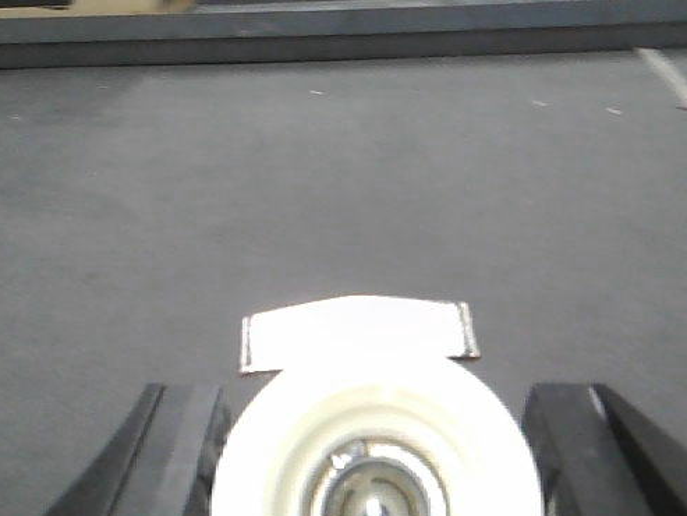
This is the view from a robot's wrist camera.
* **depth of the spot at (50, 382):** 21.0 in
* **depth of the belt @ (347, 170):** 30.5 in
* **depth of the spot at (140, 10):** 39.9 in
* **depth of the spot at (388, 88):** 37.2 in
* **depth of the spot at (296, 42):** 39.5 in
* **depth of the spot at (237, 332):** 22.3 in
